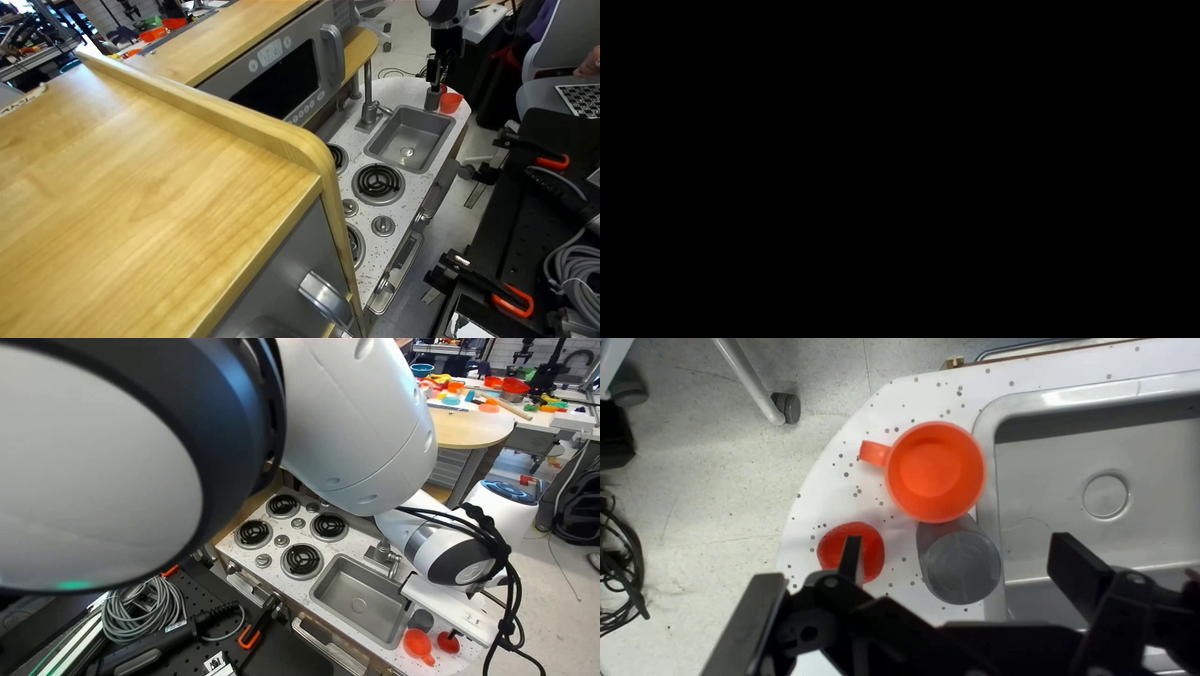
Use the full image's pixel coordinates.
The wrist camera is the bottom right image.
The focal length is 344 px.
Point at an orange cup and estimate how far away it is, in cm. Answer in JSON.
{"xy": [935, 472], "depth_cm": 23.3}
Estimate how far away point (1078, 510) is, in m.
0.30
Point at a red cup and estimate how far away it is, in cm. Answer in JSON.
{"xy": [830, 551], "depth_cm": 21.9}
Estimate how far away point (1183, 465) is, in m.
0.29
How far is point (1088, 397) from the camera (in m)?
0.22
